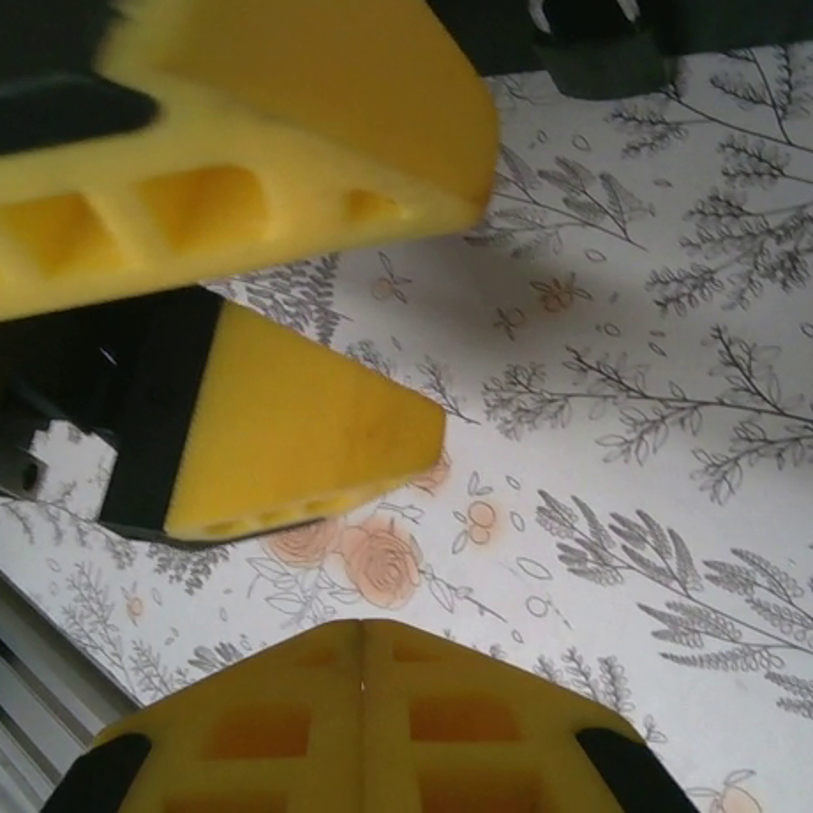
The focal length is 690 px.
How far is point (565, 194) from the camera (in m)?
0.22
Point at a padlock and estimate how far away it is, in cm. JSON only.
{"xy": [596, 44], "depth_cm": 18.0}
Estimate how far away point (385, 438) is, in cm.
15.0
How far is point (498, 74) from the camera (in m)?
0.23
